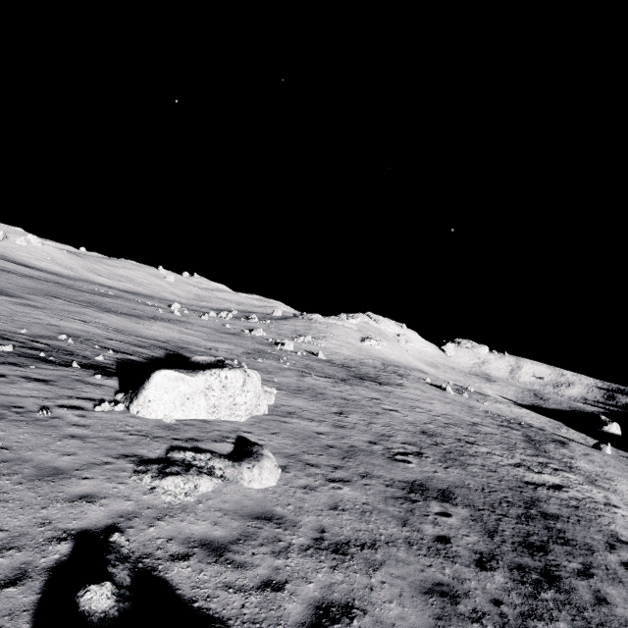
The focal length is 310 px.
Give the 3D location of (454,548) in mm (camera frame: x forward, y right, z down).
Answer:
(8828, 3959, 6580)

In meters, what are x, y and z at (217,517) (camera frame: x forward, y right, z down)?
(7.09, -2.18, 4.59)

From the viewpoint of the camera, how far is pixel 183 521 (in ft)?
21.8

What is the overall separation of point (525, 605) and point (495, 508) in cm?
598

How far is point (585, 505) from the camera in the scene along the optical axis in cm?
1614

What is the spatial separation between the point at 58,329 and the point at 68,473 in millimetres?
16971

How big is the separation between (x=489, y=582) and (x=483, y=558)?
106 centimetres

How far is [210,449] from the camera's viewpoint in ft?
33.3

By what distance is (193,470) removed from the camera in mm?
8328

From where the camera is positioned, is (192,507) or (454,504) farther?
(454,504)

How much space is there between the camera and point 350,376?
40531 mm

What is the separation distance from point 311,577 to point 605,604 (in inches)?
328

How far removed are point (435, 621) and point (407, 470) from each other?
842cm

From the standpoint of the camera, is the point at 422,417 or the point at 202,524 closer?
the point at 202,524

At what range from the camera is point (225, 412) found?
13133mm

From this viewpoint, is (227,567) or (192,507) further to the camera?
(192,507)

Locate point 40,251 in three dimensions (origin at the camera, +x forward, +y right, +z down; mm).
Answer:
(79438, -69135, -15763)

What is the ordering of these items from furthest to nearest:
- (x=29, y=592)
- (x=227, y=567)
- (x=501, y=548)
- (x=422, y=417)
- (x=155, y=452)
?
1. (x=422, y=417)
2. (x=501, y=548)
3. (x=155, y=452)
4. (x=227, y=567)
5. (x=29, y=592)

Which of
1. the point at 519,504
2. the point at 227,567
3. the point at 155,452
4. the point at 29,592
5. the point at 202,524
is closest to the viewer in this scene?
the point at 29,592

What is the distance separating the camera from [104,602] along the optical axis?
425 cm

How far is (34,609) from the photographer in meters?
4.21

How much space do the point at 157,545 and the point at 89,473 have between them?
107 inches

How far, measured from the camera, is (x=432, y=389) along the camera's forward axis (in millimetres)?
54281
